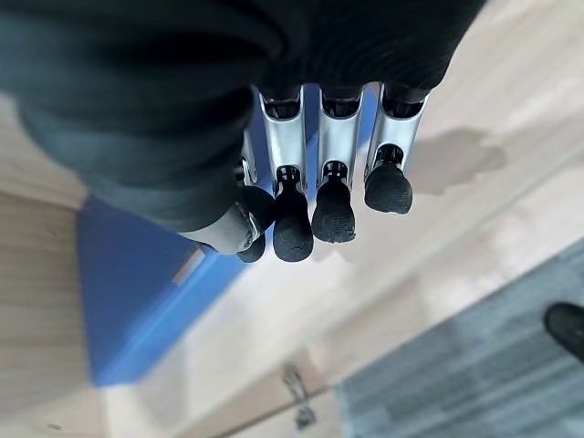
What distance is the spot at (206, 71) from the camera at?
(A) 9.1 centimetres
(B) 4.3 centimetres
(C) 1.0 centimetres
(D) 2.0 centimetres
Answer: (B)
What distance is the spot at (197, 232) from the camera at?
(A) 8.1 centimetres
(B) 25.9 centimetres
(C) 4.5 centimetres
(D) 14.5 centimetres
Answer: (A)
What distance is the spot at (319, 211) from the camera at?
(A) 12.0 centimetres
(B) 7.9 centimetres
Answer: (A)
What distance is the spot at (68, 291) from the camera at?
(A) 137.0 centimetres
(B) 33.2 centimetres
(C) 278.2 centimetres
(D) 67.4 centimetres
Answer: (B)
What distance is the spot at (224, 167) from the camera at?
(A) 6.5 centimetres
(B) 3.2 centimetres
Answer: (A)
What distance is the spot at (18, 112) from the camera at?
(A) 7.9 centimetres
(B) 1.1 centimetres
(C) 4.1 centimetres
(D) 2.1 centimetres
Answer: (C)
